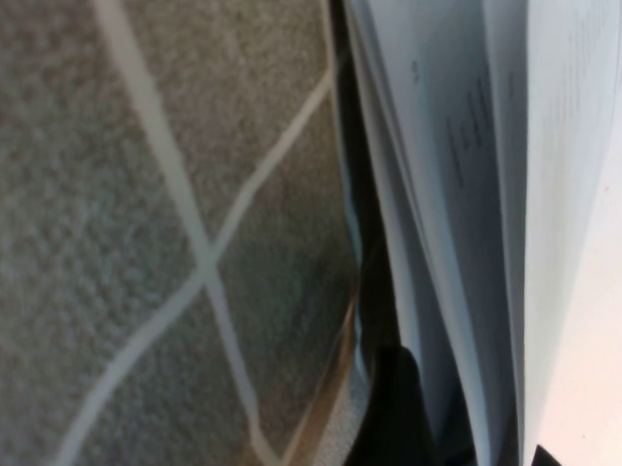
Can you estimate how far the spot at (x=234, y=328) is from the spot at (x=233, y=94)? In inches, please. About 1.2 inches.
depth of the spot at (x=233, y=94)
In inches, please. About 2.8 inches.
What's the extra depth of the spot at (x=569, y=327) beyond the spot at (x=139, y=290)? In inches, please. About 18.4 inches.
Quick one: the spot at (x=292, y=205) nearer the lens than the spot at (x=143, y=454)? No.
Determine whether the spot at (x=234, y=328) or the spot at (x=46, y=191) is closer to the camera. The spot at (x=46, y=191).
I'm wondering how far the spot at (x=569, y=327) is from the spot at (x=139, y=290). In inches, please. About 20.9 inches.
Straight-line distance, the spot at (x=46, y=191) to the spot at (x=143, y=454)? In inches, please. About 1.3 inches.
